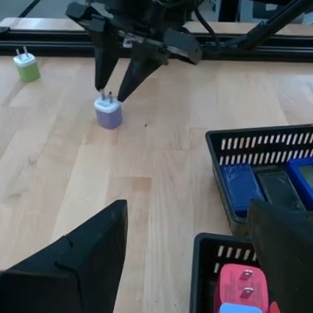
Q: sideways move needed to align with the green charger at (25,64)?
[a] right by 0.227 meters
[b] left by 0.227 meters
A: [b]
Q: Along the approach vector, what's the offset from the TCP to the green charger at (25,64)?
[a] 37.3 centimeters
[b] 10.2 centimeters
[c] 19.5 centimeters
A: [a]
